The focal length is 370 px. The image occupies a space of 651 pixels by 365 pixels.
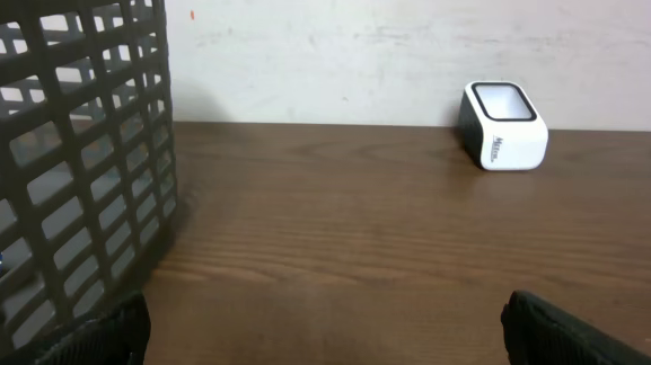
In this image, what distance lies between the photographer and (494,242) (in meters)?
0.363

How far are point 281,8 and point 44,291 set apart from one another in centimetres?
46.2

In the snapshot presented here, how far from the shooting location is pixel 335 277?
12.62 inches

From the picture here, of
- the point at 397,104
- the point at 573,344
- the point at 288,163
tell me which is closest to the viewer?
the point at 573,344

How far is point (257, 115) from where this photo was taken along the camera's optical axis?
606 mm

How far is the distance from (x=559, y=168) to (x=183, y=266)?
0.486 m

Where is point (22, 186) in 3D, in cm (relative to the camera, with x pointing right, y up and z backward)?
(-13.8, -0.2, -16.3)

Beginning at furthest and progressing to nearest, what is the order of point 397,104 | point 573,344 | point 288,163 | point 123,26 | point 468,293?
point 397,104, point 288,163, point 468,293, point 123,26, point 573,344

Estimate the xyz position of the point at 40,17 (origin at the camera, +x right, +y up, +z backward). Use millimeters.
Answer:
(-126, 73, -160)

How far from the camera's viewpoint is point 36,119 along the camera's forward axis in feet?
0.546

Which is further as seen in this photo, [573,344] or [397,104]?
[397,104]

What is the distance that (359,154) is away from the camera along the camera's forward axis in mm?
518

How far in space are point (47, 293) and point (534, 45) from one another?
63.8cm

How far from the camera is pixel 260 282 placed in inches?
12.34

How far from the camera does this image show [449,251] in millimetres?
350

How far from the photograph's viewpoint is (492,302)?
300mm

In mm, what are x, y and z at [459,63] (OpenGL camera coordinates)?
(205, 182, -560)

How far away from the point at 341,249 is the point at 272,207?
0.324ft

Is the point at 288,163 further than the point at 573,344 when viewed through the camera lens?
Yes

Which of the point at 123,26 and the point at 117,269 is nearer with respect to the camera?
the point at 123,26

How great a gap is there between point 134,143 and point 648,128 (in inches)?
30.28

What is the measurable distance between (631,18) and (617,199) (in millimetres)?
289

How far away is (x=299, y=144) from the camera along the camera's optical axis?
21.23 inches
